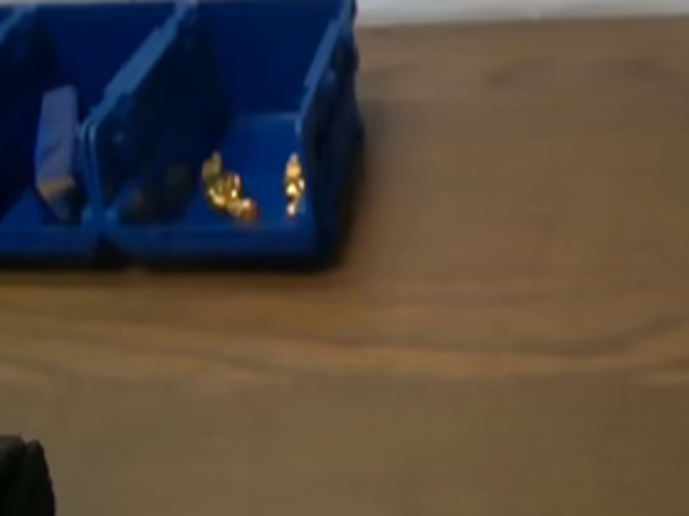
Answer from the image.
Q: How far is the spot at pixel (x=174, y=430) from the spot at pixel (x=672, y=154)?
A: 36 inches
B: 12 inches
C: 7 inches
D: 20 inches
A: B
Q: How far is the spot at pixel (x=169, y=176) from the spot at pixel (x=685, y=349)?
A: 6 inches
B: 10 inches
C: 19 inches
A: B
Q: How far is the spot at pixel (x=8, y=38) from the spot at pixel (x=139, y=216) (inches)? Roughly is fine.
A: 6 inches
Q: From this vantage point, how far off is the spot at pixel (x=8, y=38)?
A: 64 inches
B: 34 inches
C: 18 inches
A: C
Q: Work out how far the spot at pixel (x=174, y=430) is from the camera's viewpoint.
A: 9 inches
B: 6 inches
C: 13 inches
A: C
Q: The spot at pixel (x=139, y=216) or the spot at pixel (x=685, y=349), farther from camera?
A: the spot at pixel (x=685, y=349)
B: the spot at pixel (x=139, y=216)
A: B
